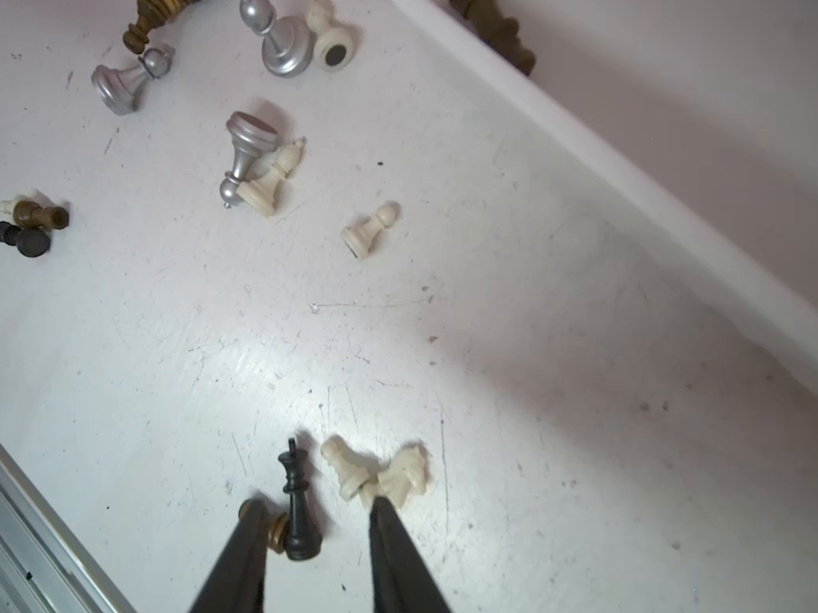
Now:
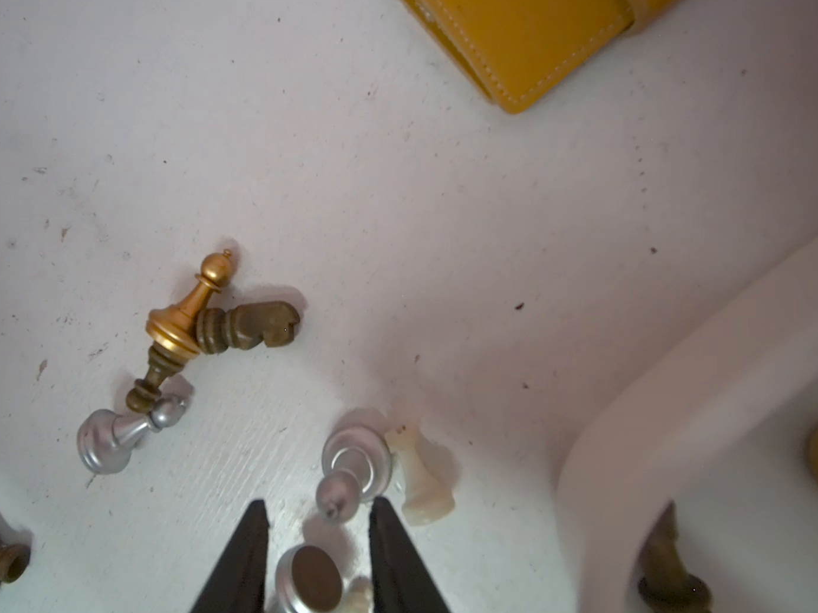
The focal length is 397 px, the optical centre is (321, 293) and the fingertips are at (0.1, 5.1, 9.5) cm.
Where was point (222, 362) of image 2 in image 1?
[194, 21]
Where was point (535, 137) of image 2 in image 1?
out of view
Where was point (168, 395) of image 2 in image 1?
[155, 47]
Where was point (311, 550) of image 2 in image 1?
[256, 109]
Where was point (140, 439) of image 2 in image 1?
[139, 89]
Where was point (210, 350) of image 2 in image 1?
out of view
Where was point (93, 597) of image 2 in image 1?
[113, 231]
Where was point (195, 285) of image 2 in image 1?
out of view
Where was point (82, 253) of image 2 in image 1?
out of view
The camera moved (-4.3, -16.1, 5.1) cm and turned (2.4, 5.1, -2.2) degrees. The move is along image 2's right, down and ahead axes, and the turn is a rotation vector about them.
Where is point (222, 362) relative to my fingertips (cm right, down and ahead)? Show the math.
In image 1: (194, 21)
Lens distortion: small, but non-square pixels can throw off triangulation
Depth by eye ~ 16.8 cm
Right of the camera ~ -4.2 cm
Down from the camera ~ 2.7 cm
Offset = (right, down, depth) - fingertips = (-4.2, 2.7, 16.8) - (0.1, 5.1, 9.5) = (-4.3, -2.4, 7.3) cm
Between the fingers? no
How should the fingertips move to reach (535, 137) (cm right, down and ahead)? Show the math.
In image 1: out of view, so can't triangulate
Depth by eye ~ 13.6 cm
Right of the camera ~ 7.4 cm
Down from the camera ~ -5.0 cm
Offset = (right, down, depth) - fingertips = (7.4, -5.0, 13.6) - (0.1, 5.1, 9.5) = (7.3, -10.1, 4.1) cm
Between the fingers? no
